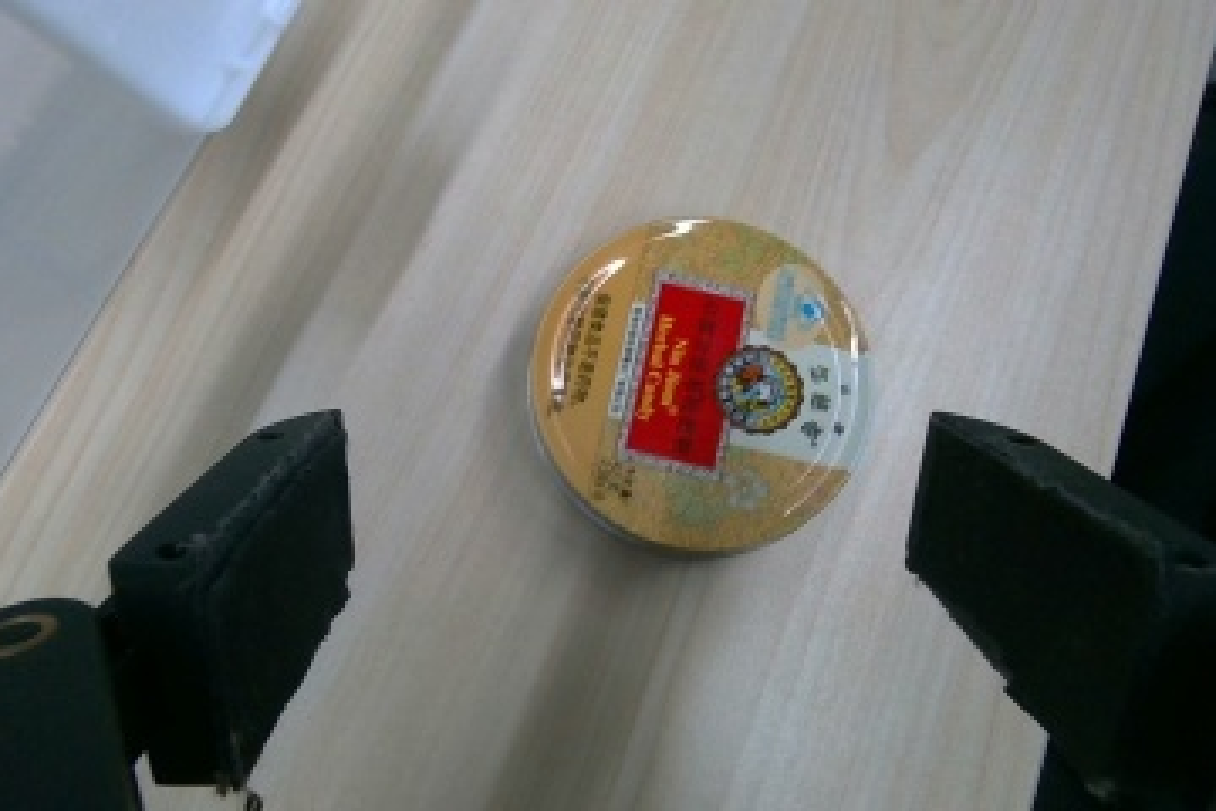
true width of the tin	0.069 meters
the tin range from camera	0.149 meters
